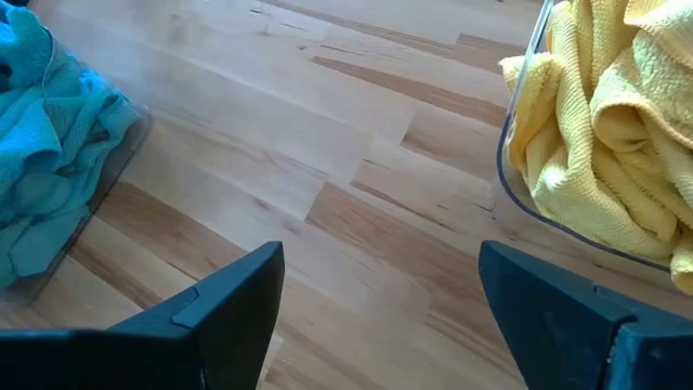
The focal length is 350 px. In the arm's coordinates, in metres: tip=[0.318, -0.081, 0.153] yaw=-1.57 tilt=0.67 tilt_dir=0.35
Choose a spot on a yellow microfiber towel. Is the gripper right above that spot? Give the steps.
Yellow microfiber towel: pixel (600, 145)
Spot straight below the gripper: (423, 275)
Gap right in the image ≈ 0.103 m
Gap up in the image ≈ 0.065 m
Image right, in the arm's axes = (cos(yaw), sin(yaw)) = (cos(-1.57), sin(-1.57)) = (0.001, -1.000)
Image up, in the arm's axes = (-sin(yaw), cos(yaw)) = (1.000, 0.001)
Move = gap right * image right + gap up * image up = 0.103 * (0.001, -1.000) + 0.065 * (1.000, 0.001) = (0.065, -0.103) m
New position = tip + move = (0.318, -0.081) + (0.065, -0.103) = (0.383, -0.184) m
Distance to move = sqrt(0.065^2 + (-0.103)^2) = 0.122 m
Lined up (within 0.02 m)? 0.122 >= 0.02, so no
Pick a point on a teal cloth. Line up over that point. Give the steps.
Teal cloth: pixel (68, 115)
Spot straight below the gripper: (423, 275)
Gap right in the image ≈ -0.270 m
Gap up in the image ≈ 0.125 m
Image right, in the arm's axes = (cos(yaw), sin(yaw)) = (cos(-1.57), sin(-1.57)) = (0.001, -1.000)
Image up, in the arm's axes = (-sin(yaw), cos(yaw)) = (1.000, 0.001)
Move = gap right * image right + gap up * image up = -0.270 * (0.001, -1.000) + 0.125 * (1.000, 0.001) = (0.125, 0.270) m
New position = tip + move = (0.318, -0.081) + (0.125, 0.270) = (0.443, 0.189) m
Distance to move = sqrt(0.125^2 + 0.270^2) = 0.298 m
Lined up before moving (within 0.02 m)? 0.298 >= 0.02, so no
